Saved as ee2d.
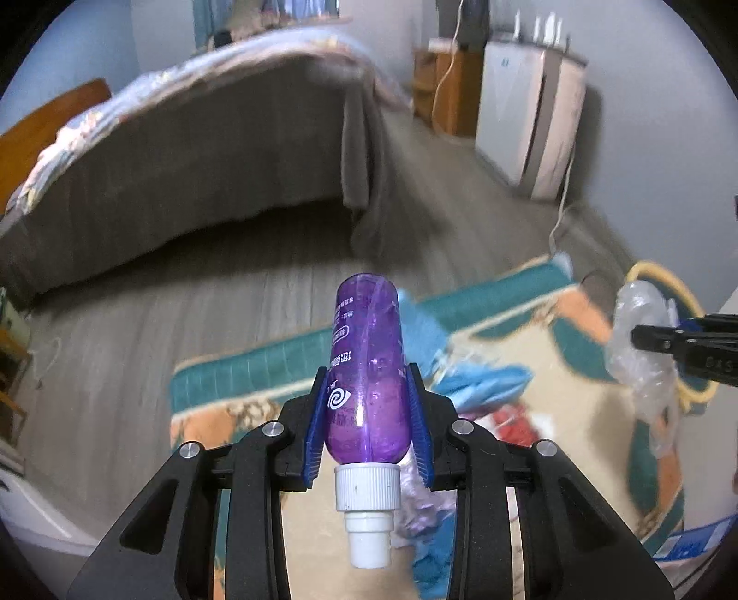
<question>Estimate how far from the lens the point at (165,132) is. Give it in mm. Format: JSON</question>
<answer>{"value_mm": 429}</answer>
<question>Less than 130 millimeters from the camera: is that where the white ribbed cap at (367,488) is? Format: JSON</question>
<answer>{"value": true}</answer>
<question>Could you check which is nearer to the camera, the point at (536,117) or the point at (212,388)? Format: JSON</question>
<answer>{"value": "point at (212,388)"}</answer>
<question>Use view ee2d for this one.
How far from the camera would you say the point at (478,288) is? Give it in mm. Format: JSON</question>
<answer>{"value_mm": 311}</answer>
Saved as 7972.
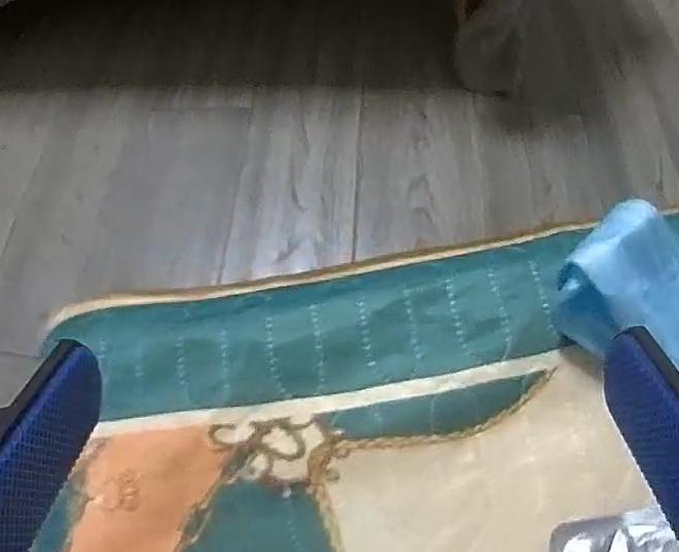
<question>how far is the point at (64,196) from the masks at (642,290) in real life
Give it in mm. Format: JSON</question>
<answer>{"value_mm": 571}</answer>
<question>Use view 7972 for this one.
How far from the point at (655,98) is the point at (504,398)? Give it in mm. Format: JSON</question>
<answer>{"value_mm": 542}</answer>
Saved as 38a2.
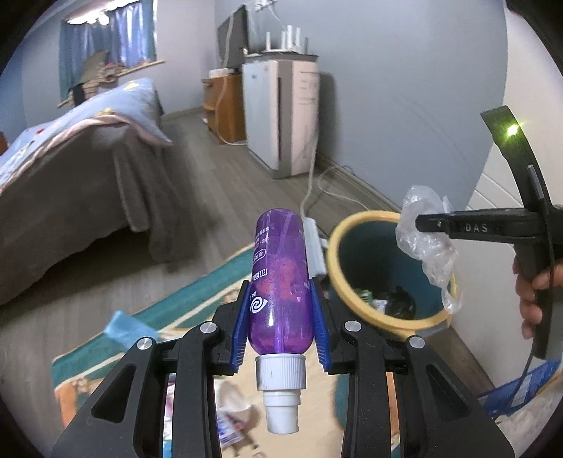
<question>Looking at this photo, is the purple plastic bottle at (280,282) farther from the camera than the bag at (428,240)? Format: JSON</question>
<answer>{"value": false}</answer>
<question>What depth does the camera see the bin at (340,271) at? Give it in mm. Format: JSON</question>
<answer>{"value_mm": 310}</answer>
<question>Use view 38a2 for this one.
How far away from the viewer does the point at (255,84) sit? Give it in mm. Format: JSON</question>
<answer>{"value_mm": 835}</answer>
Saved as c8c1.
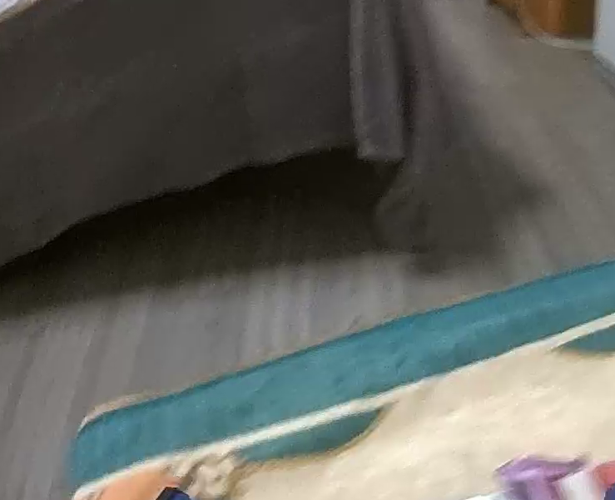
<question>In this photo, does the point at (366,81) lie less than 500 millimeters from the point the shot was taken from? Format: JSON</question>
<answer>{"value": false}</answer>
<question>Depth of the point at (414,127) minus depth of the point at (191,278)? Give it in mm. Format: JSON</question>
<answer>{"value_mm": -134}</answer>
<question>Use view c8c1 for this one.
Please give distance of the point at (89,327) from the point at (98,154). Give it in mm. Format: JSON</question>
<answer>{"value_mm": 267}</answer>
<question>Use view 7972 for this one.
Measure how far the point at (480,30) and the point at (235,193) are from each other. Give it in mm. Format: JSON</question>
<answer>{"value_mm": 305}</answer>
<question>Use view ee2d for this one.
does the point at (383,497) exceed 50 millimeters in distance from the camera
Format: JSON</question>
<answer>{"value": true}</answer>
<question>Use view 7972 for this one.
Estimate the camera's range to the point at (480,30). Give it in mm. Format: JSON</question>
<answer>{"value_mm": 610}</answer>
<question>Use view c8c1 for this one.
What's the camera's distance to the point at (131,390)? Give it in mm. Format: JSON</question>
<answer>{"value_mm": 647}</answer>
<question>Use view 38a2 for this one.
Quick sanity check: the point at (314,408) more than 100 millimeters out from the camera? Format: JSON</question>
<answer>{"value": true}</answer>
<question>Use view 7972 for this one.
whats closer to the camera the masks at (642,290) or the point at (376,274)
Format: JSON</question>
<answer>{"value": "masks at (642,290)"}</answer>
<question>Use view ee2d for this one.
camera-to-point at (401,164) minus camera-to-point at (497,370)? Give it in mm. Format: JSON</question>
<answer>{"value_mm": 838}</answer>
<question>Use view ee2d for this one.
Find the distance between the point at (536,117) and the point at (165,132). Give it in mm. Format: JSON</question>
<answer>{"value_mm": 1047}</answer>
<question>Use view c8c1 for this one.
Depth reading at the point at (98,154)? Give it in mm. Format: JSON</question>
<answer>{"value_mm": 719}</answer>
